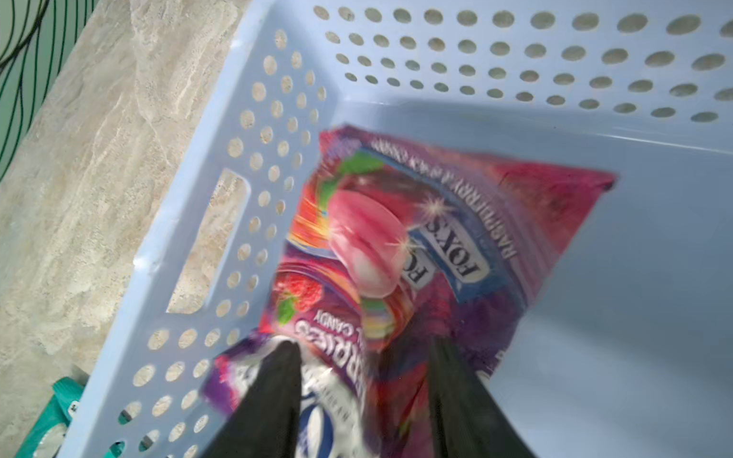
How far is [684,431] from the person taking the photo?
143 millimetres

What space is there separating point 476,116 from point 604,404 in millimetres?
151

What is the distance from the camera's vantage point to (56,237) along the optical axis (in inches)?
11.19

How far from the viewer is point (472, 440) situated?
0.07 meters

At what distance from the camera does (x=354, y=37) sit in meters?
0.18

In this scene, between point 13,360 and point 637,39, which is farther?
point 13,360

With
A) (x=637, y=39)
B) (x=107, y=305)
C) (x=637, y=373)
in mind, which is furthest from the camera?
(x=107, y=305)

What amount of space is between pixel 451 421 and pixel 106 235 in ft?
1.02

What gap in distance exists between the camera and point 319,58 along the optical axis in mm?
195

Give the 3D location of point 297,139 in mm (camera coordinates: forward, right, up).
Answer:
(200, -44, 53)

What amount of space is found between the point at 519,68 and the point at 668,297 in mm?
123

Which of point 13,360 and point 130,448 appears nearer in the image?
point 130,448

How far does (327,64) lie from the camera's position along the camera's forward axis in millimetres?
199

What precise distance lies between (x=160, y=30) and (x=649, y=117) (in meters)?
0.44

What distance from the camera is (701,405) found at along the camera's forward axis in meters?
0.14

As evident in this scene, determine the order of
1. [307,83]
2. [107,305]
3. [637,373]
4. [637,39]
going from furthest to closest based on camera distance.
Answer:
[107,305] → [307,83] → [637,373] → [637,39]

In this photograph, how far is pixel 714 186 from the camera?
6.36 inches

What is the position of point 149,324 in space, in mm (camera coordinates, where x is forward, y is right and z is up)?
(147, -101, -41)

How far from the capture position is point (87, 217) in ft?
0.92

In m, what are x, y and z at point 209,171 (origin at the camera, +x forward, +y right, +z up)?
(0.154, -0.077, 0.027)

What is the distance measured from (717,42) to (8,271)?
1.656 ft

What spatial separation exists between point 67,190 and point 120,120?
3.14 inches
